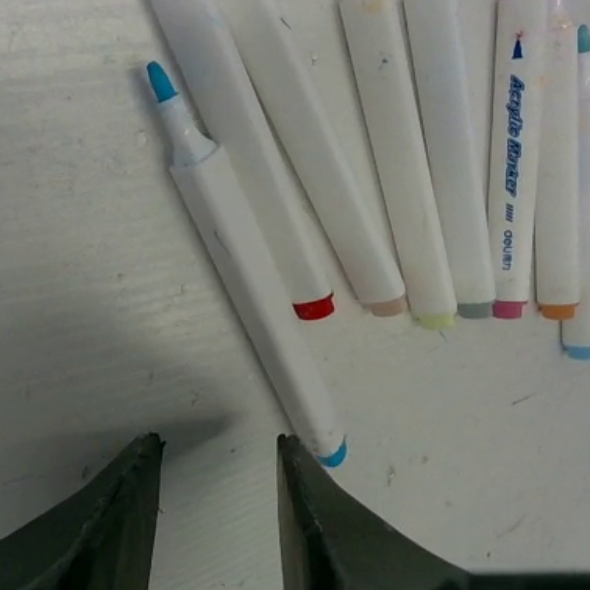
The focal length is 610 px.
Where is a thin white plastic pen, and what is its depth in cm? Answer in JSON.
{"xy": [259, 27], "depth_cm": 12.8}
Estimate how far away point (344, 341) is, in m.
0.173
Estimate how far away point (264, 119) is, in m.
0.136
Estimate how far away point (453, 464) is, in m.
0.214
